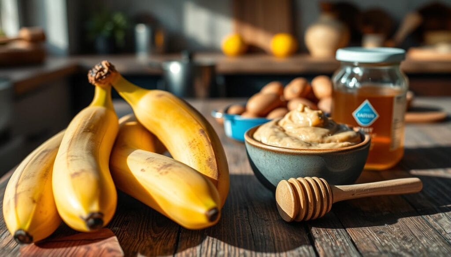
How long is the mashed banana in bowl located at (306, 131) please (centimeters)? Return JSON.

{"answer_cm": 11.3}

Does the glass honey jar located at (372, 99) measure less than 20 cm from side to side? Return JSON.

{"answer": true}

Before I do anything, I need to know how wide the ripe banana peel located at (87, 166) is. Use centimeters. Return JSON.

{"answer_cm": 5.2}

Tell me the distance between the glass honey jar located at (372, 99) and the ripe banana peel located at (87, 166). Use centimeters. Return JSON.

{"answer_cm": 37.1}

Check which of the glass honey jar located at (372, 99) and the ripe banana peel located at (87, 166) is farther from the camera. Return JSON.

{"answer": "glass honey jar"}

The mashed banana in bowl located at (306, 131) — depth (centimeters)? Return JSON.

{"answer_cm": 77.6}

